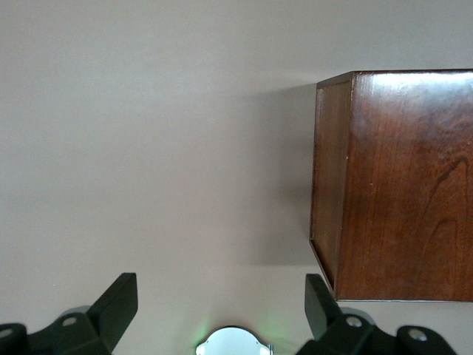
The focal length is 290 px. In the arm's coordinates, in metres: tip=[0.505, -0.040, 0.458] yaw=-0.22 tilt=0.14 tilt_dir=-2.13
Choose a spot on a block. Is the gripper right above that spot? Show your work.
Block: at (392, 214)
Going straight down, the gripper lands at: (243, 163)
Offset right in the image ≈ 0.222 m
Offset up in the image ≈ -0.044 m
Image right, in the arm's axes = (cos(yaw), sin(yaw)) = (cos(-0.22), sin(-0.22)) = (0.976, -0.218)
Image up, in the arm's axes = (-sin(yaw), cos(yaw)) = (0.218, 0.976)
Move = offset right × image right + offset up × image up = 0.222 × (0.976, -0.218) + (-0.044) × (0.218, 0.976) = (0.207, -0.091) m
Goal = tip + move = (0.505, -0.040) + (0.207, -0.091) = (0.712, -0.131) m
Length of the move = √(0.207² + (-0.091)²) = 0.226 m
Lined up (within 0.02 m)? 0.226 ≥ 0.02, so no
